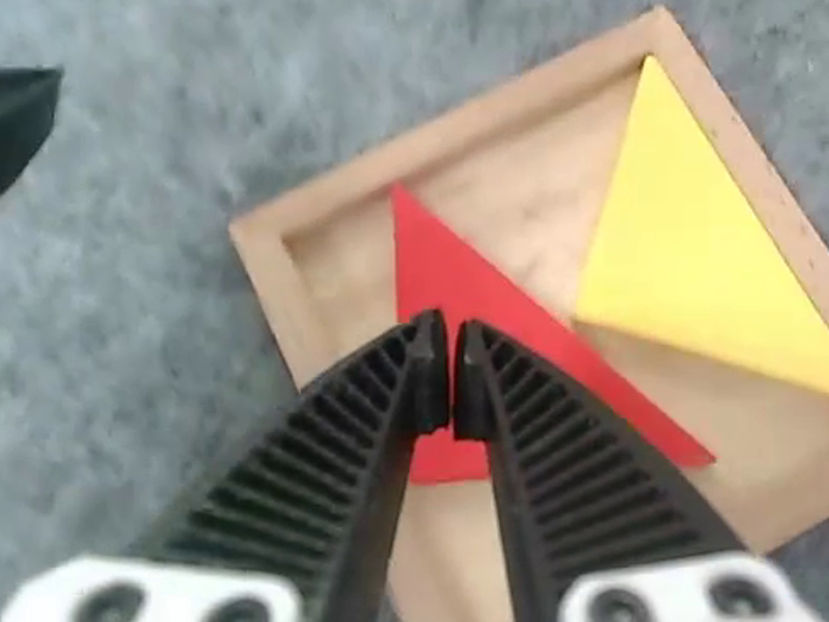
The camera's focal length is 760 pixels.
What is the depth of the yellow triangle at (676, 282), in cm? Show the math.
True span ≈ 4.3 cm
Opposite edges: (610, 325), (763, 228)
Apparent span = √((763 − 610)² + (325 − 228)²) = 181 px
Depth = focal length × true span / apparent span = 760 × 4.3 / 181 = 18.1 cm
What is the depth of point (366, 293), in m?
0.186
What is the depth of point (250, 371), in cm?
18.3
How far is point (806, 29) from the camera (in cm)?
20.2
